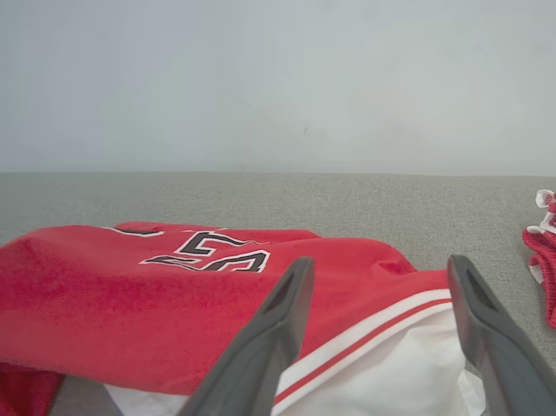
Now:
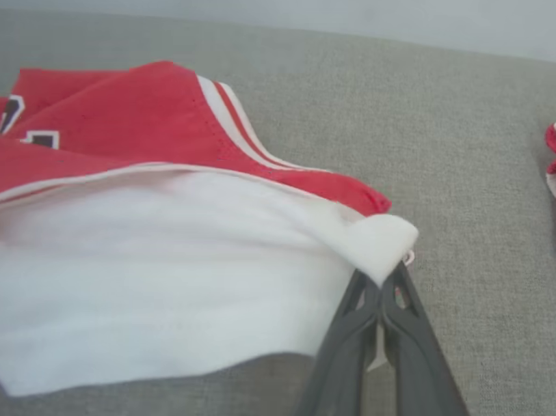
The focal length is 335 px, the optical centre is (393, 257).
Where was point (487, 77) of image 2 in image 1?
[476, 195]
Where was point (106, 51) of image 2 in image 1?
[193, 202]
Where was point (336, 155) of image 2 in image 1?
hidden
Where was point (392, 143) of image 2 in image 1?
[404, 252]
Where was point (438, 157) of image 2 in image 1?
[440, 259]
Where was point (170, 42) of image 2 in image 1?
[238, 192]
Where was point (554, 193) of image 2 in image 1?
[538, 280]
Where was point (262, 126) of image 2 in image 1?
hidden
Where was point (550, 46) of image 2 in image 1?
[531, 162]
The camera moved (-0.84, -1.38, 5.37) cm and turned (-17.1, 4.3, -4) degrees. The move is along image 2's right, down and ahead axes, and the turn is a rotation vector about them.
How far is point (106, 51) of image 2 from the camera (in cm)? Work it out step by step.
In image 1: (193, 202)
Lens distortion: too large to triangulate
Depth: about 24.1 cm
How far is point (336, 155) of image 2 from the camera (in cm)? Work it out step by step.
In image 1: hidden, so can't triangulate
Depth: about 21.1 cm
